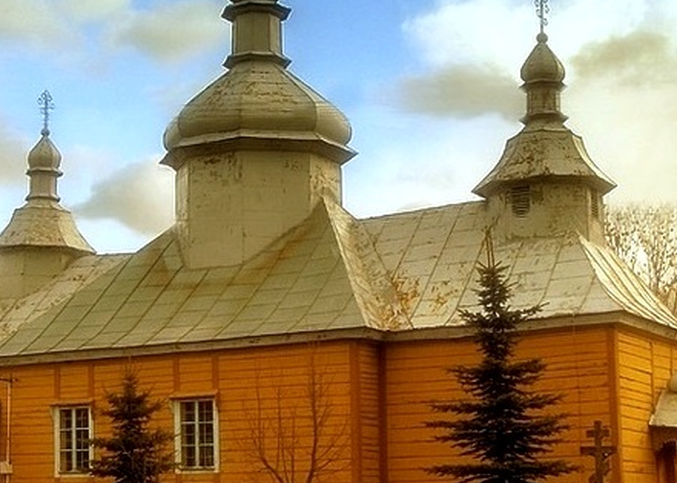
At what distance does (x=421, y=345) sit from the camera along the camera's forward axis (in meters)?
24.5

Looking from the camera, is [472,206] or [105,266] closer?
[472,206]

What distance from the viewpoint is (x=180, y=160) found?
1140 inches

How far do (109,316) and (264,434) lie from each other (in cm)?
480

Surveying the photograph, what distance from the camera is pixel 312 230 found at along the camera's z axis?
27.4 m

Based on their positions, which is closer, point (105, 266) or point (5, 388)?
point (5, 388)

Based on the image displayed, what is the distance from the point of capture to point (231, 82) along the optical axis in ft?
94.1

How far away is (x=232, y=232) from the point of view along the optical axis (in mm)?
27690

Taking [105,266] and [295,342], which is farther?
[105,266]

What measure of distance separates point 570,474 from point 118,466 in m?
7.47

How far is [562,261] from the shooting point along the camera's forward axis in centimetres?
2475

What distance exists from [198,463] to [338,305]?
3951 mm

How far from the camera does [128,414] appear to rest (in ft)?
76.0

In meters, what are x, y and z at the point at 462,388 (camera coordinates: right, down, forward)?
(2.13, 2.52, 23.67)

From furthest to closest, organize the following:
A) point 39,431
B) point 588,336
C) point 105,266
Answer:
point 105,266, point 39,431, point 588,336

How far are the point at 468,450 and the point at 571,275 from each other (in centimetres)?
369

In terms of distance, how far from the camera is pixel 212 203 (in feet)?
91.8

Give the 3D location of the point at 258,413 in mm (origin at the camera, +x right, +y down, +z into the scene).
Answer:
(-1425, 3069, 24698)

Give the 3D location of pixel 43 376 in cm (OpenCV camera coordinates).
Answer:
(-579, 265, 2722)

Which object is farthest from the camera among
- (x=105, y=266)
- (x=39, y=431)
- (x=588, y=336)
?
(x=105, y=266)

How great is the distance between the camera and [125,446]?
903 inches

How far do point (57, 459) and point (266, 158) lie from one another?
23.6ft

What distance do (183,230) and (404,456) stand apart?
726cm
